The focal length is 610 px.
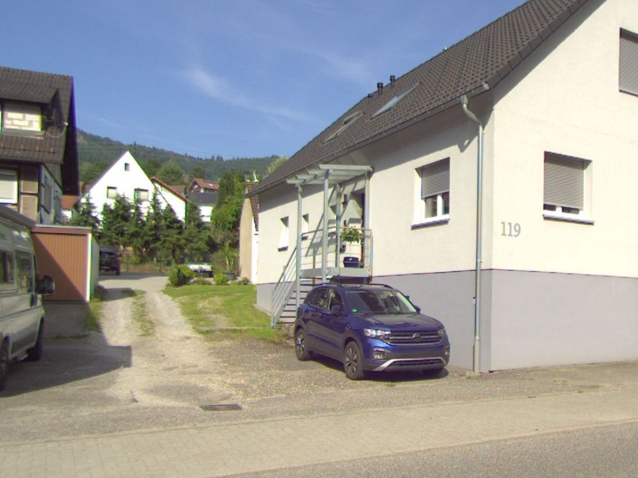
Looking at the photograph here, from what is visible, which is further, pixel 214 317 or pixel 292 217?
pixel 214 317

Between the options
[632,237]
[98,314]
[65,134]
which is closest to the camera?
[632,237]

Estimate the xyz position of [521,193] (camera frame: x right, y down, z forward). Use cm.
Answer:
(384, -85, 1127)

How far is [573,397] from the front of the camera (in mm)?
7486

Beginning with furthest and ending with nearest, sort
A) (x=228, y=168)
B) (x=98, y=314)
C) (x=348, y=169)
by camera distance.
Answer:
1. (x=228, y=168)
2. (x=98, y=314)
3. (x=348, y=169)

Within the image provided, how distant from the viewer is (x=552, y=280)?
11.5m

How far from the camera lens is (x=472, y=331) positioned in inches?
430

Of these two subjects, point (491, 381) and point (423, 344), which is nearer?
point (491, 381)

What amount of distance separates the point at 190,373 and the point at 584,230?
8.05 m

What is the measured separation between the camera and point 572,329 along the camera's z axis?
1160 centimetres

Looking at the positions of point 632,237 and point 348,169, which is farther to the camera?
point 348,169

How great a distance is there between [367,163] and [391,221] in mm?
1846

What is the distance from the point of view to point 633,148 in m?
12.7

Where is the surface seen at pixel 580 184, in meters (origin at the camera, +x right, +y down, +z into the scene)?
(5.40, -1.11, 12.10)

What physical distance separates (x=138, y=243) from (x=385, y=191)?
147 ft

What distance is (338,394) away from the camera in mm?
8122

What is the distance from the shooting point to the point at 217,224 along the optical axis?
187 feet

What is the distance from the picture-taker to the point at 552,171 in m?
11.8

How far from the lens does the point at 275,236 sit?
69.7ft

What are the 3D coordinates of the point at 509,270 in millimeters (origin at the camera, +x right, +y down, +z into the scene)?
(3570, 549, 11032)

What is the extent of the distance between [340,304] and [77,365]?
4948mm

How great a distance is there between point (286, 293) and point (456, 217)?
22.0 feet

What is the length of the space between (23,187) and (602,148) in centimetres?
2411
